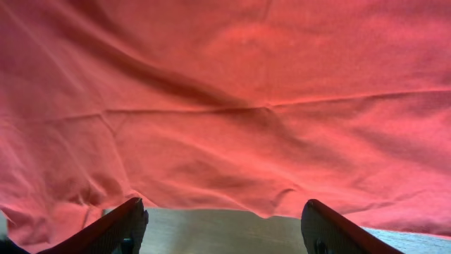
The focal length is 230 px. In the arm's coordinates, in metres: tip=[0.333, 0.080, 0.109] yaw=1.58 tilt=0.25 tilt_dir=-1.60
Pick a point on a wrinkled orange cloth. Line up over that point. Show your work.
Wrinkled orange cloth: at (252, 105)
Where the gripper would land: (258, 113)
Error right in the picture ≈ -0.005 m
Error up in the picture ≈ 0.007 m
Picture right, in the arm's axes = (cos(yaw), sin(yaw)) = (cos(1.58), sin(1.58)) = (-0.009, 1.000)
Picture up, in the arm's axes = (-sin(yaw), cos(yaw)) = (-1.000, -0.009)
Move = error right · picture right + error up · picture up = -0.005 · (-0.009, 1.000) + 0.007 · (-1.000, -0.009) = (-0.007, -0.005) m
Target = tip + move = (0.333, 0.080) + (-0.007, -0.005) = (0.326, 0.075) m
Distance to move = √((-0.007)² + (-0.005)²) = 0.009 m
Lined up before moving (within 0.02 m)? 0.009 < 0.02, so yes
